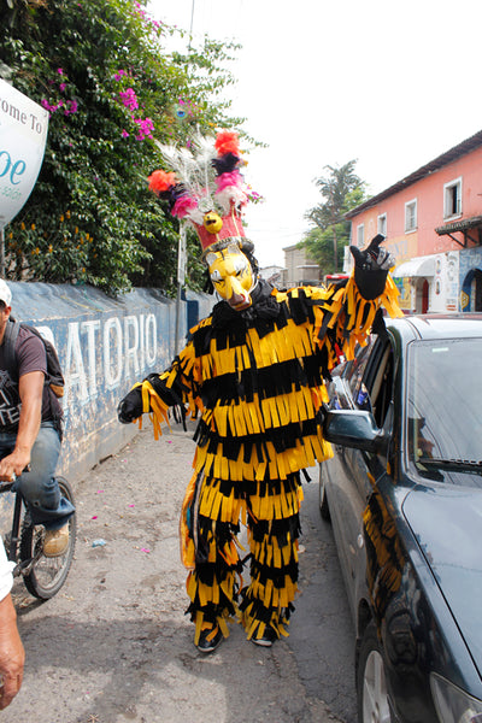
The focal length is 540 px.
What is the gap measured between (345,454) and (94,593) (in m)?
1.71

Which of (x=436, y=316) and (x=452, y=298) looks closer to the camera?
(x=436, y=316)

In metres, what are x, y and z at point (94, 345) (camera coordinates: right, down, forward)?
(-1.42, -0.16, 5.19)

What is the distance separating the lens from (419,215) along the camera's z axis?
882 inches

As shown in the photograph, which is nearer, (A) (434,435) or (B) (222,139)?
(A) (434,435)

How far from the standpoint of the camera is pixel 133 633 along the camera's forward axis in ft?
9.28

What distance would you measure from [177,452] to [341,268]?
41882mm

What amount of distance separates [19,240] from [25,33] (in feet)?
6.58

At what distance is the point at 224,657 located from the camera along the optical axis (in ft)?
8.66

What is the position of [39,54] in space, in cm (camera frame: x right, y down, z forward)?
(-187, -284, 497)

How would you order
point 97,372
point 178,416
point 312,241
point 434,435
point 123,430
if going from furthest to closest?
1. point 312,241
2. point 123,430
3. point 97,372
4. point 178,416
5. point 434,435

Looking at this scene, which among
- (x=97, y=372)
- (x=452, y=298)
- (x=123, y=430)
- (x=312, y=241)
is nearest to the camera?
(x=97, y=372)

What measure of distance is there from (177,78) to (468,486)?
6701mm

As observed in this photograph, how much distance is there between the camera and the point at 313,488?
499 centimetres

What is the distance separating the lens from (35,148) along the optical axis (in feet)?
12.1

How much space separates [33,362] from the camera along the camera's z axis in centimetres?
256

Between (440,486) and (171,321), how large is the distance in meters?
7.22

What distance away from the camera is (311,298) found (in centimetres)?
251

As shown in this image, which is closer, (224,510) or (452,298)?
(224,510)

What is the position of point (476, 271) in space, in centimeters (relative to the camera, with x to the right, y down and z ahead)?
(793, -302, 1805)

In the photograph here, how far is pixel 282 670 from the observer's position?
8.32 feet

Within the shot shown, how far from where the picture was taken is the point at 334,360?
103 inches

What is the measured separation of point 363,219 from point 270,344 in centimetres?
2944
